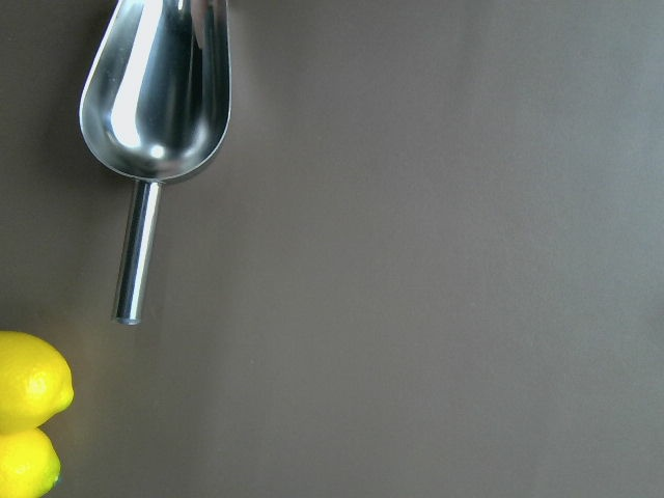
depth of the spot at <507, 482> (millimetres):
394
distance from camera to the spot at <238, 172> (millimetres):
364
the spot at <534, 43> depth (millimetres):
361
